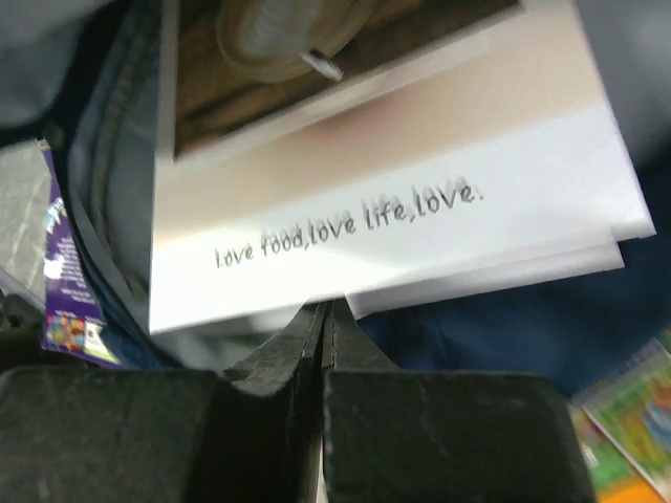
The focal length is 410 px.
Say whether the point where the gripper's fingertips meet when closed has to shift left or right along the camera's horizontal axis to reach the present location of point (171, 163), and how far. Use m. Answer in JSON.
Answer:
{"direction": "left", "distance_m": 0.064}

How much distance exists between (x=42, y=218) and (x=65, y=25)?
380 millimetres

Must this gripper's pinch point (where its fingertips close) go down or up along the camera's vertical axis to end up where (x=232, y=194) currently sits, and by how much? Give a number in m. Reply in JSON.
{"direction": "up", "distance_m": 0.038}

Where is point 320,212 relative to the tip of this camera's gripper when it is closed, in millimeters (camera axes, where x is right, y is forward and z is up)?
(-2, -18, 30)

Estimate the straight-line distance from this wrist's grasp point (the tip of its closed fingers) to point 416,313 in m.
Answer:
0.039

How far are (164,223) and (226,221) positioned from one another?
0.031 metres

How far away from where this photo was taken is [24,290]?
0.482 m

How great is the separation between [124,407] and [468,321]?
0.145 meters

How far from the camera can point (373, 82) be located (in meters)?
0.132

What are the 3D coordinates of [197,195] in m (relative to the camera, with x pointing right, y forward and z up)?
(-0.055, 0.155, 0.020)

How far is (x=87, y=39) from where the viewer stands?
0.607 ft

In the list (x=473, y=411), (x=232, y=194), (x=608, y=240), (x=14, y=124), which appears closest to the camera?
(x=473, y=411)

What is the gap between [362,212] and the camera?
0.125m

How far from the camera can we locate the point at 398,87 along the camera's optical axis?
0.128 meters

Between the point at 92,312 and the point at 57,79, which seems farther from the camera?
the point at 92,312

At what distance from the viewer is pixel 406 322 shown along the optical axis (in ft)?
0.545

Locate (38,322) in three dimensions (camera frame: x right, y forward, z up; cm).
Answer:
(-33.4, 44.4, -8.0)

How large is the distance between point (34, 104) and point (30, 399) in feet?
0.682

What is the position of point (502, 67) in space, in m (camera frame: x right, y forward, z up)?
(0.045, 0.116, 0.051)

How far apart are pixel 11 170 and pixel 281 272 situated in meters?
0.563

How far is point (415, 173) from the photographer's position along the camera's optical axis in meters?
0.121

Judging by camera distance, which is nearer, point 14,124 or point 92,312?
point 14,124

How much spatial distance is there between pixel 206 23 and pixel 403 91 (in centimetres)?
9.7

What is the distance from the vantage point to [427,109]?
0.402 ft

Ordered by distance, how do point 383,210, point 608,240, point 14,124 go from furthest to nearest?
point 14,124 → point 383,210 → point 608,240

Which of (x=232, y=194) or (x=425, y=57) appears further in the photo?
(x=232, y=194)

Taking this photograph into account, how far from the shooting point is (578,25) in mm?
110
